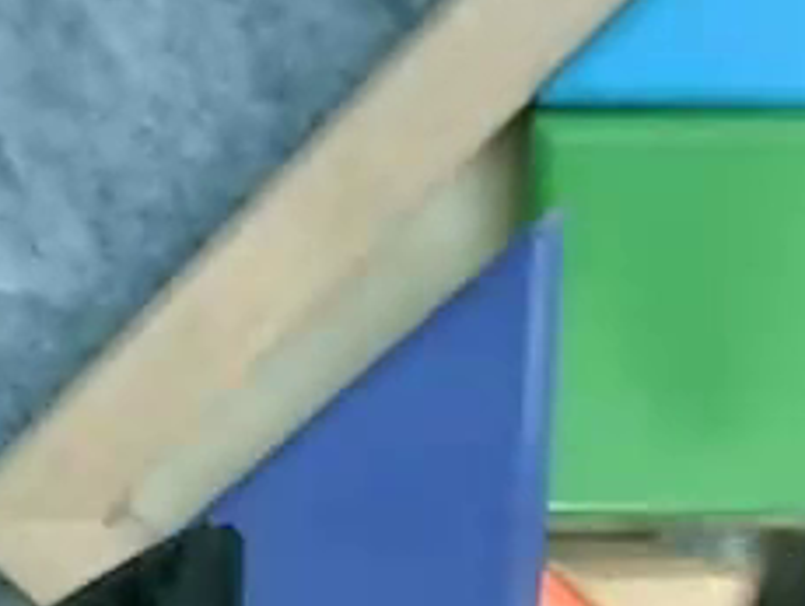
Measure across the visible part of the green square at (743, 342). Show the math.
Real size ≈ 3.5 cm
Opposite edges: (743, 113), (743, 513)
Size in the image = 513 - 113 = 400 px
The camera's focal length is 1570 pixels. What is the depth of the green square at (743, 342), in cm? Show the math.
Depth = focal length · real size / size in the image = 1570 · 3.5 / 400 = 13.7 cm
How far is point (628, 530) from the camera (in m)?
0.140
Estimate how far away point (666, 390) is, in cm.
13.5
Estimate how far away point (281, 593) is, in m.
0.138
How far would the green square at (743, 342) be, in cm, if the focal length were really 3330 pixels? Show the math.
Depth = focal length · real size / size in the image = 3330 · 3.5 / 400 = 29.1 cm
